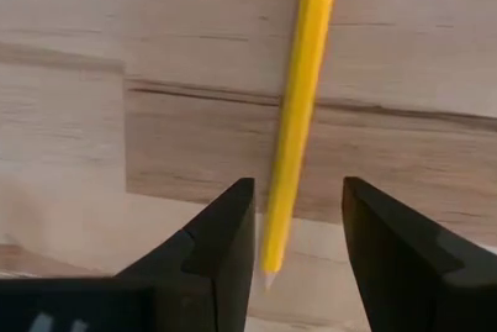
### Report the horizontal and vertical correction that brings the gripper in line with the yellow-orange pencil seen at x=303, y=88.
In its own frame, the gripper should go toward the yellow-orange pencil seen at x=303, y=88 by 0.1 cm to the left and 2.8 cm up.

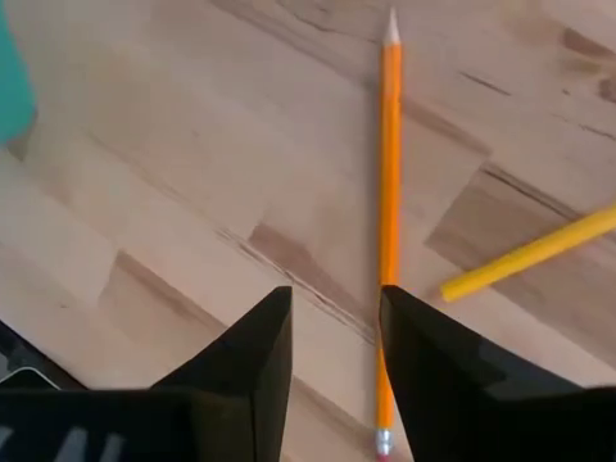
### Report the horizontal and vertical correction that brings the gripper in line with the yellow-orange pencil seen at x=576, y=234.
In its own frame, the gripper should go toward the yellow-orange pencil seen at x=576, y=234 by 8.9 cm to the right and 0.2 cm up.

